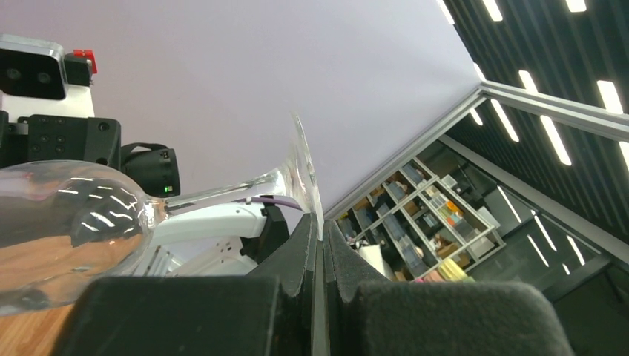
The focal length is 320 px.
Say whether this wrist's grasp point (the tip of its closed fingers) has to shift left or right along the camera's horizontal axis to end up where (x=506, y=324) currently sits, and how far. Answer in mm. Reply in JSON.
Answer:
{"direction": "right", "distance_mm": 19}

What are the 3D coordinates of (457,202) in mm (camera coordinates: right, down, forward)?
(1871, 294, 4362)

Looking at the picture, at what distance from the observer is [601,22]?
1.738m

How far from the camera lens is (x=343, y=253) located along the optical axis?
97mm

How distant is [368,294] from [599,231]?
15.113 feet

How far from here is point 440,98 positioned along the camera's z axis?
2.574 feet

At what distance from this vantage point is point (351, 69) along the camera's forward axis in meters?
0.724

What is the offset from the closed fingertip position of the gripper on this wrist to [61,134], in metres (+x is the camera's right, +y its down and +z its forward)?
(-0.206, -0.056, 0.103)

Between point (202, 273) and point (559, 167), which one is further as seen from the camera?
point (559, 167)

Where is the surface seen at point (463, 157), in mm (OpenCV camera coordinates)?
(2236, -369, 4967)

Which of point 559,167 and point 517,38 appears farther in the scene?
point 559,167

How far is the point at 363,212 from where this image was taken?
207.82 inches

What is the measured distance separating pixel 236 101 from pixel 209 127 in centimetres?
9.0

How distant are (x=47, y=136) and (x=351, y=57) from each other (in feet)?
1.956

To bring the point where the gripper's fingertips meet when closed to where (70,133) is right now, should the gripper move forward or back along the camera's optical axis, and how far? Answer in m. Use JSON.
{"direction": "forward", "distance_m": 0.106}

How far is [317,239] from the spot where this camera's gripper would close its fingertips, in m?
0.037

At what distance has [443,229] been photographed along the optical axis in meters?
4.327

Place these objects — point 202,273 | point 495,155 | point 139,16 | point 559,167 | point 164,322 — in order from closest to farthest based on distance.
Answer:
point 164,322 → point 202,273 → point 139,16 → point 559,167 → point 495,155

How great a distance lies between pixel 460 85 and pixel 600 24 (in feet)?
5.512

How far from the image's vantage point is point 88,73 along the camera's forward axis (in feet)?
0.881

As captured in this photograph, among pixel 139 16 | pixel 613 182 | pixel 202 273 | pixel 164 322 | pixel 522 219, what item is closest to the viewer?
pixel 164 322

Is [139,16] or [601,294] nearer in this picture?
[139,16]

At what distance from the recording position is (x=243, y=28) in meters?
0.661

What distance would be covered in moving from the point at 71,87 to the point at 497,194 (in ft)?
16.296

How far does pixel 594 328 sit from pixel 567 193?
4.646ft

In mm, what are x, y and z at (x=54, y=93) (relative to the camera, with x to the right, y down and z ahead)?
(-217, -72, 258)

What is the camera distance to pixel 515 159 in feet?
13.693
